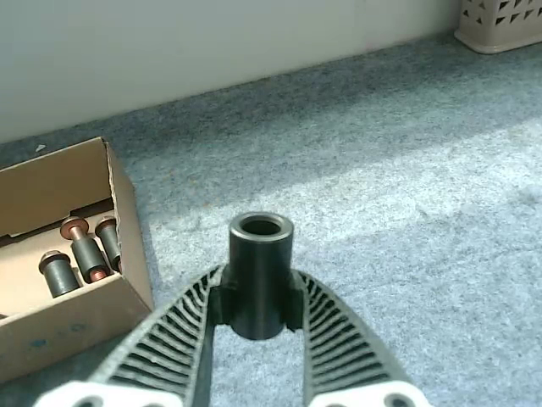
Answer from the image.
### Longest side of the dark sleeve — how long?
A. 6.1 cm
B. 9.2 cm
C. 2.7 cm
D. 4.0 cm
D. 4.0 cm

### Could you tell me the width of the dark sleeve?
2.2 cm.

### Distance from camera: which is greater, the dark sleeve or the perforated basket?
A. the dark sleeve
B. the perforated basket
B. the perforated basket

